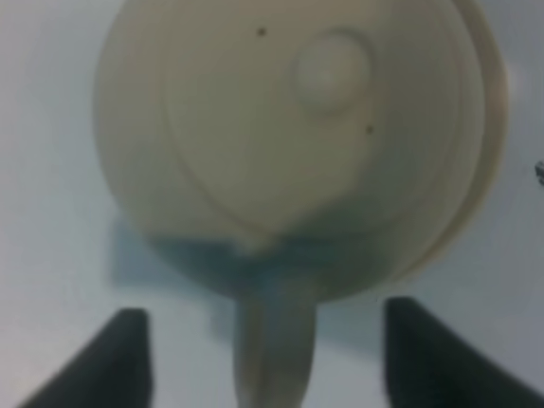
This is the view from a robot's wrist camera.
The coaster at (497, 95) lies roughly 104 millimetres from the fingertips.
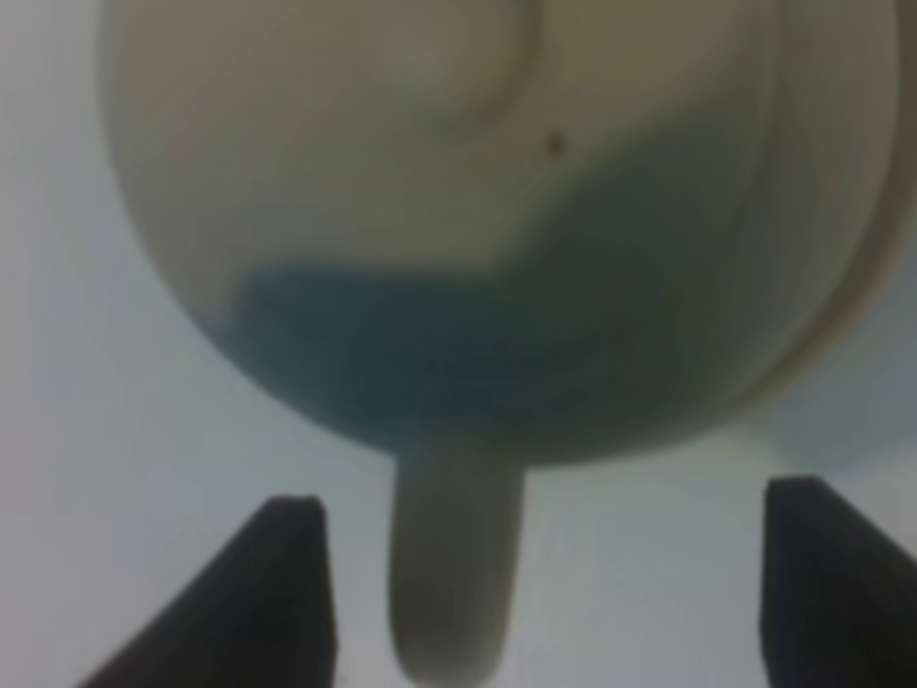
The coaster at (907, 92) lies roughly 80 millimetres from the fingertips.
